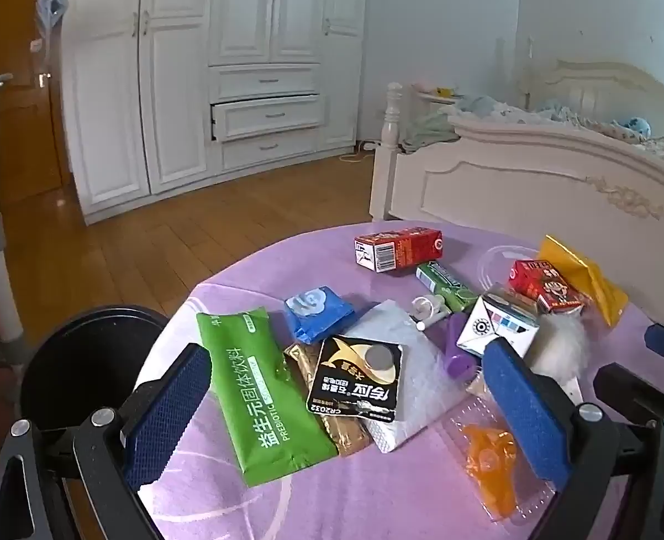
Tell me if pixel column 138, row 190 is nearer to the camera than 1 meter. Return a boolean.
false

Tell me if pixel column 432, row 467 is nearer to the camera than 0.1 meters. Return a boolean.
false

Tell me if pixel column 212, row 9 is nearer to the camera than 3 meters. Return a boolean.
true

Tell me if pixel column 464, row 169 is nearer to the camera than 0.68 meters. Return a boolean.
false

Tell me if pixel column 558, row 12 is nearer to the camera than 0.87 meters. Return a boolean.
false

